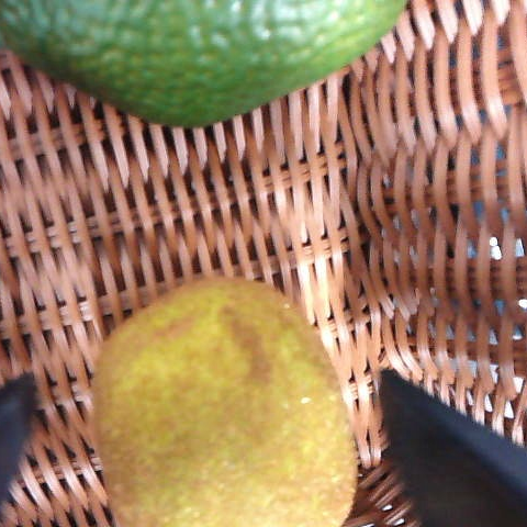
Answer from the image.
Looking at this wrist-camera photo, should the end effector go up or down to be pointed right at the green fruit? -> up
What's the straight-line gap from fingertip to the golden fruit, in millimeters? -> 29
